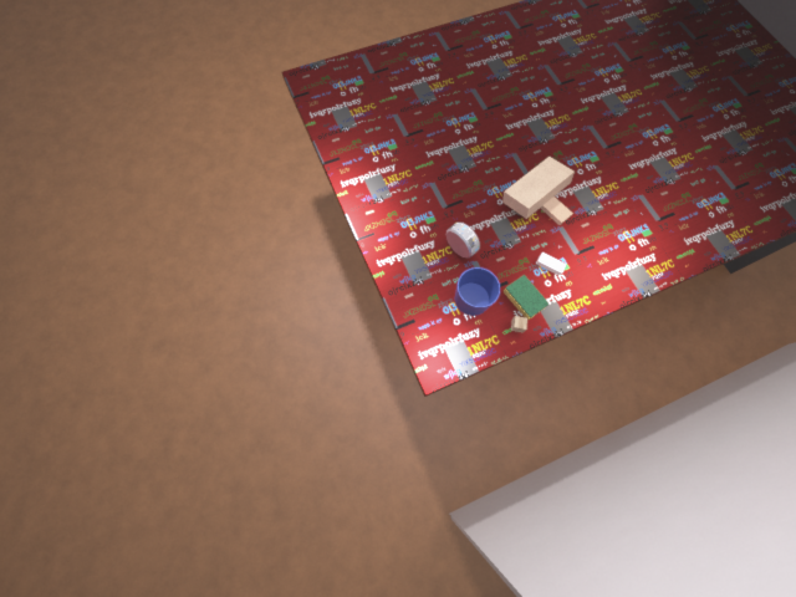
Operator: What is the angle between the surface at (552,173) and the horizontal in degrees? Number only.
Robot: 12
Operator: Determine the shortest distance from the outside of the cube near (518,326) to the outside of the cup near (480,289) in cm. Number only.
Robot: 6.1
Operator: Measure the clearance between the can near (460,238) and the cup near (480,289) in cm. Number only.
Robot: 4.9
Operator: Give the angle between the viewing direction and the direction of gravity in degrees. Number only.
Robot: 20
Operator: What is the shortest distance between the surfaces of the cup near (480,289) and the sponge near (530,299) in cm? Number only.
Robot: 3.6
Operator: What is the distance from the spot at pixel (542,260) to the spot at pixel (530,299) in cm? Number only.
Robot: 11.4
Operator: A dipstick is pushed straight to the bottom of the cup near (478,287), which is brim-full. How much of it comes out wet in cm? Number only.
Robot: 7.4
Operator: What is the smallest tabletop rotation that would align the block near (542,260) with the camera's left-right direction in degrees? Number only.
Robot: 30
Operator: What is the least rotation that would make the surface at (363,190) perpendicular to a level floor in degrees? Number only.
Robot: 90
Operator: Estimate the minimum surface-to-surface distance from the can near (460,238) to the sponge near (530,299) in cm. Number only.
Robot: 10.9
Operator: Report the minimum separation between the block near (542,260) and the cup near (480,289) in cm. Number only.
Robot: 14.7
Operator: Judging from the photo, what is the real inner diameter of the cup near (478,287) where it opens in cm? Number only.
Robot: 9.0
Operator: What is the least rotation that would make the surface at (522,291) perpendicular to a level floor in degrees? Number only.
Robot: 90
